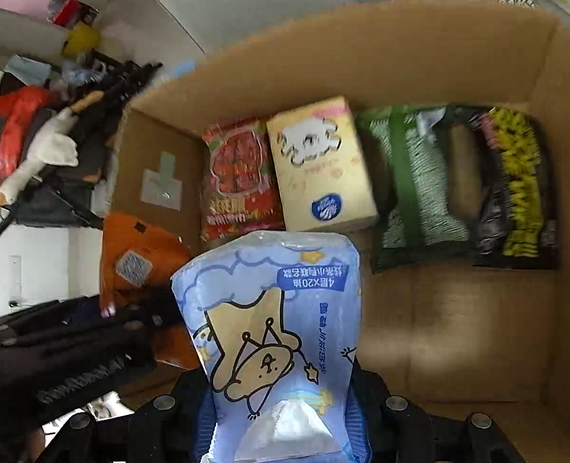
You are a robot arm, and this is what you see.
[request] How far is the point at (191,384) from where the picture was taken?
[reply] Roughly 82 millimeters from the viewpoint.
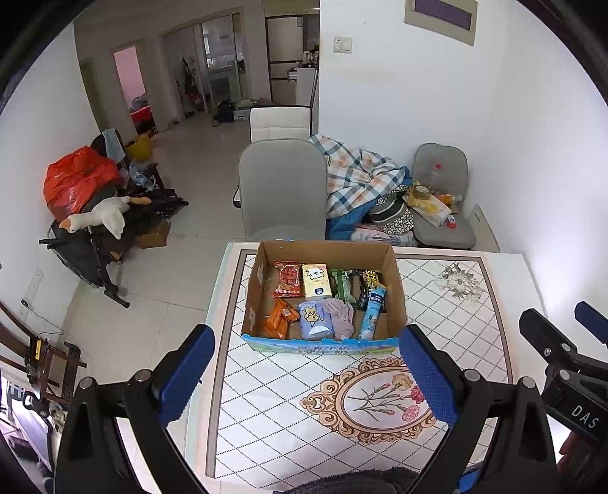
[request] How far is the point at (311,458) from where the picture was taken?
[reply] Roughly 369 millimeters from the viewpoint.
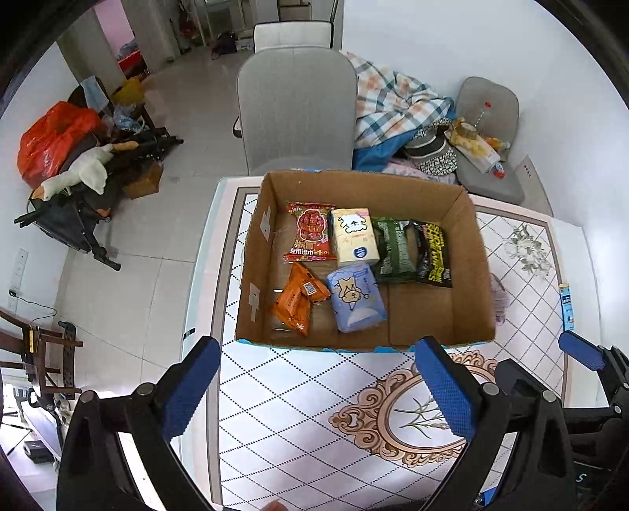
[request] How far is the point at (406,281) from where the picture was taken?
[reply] Roughly 379 millimeters from the viewpoint.
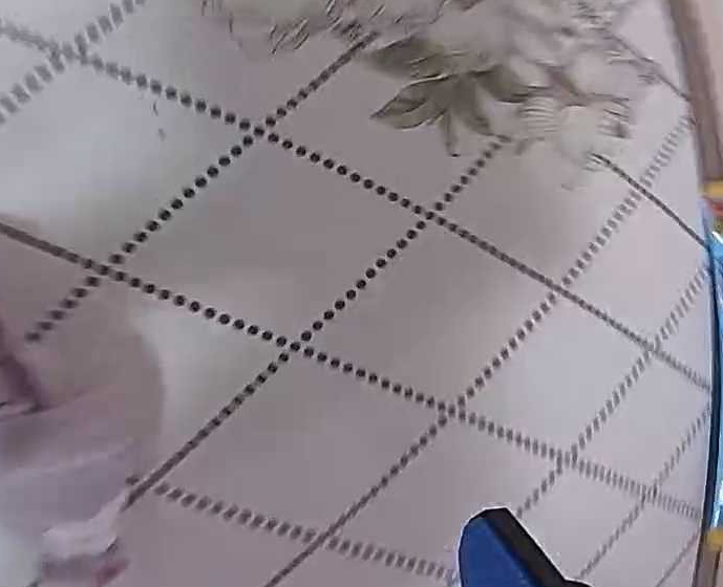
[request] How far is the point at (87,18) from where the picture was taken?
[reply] Roughly 169 millimeters from the viewpoint.
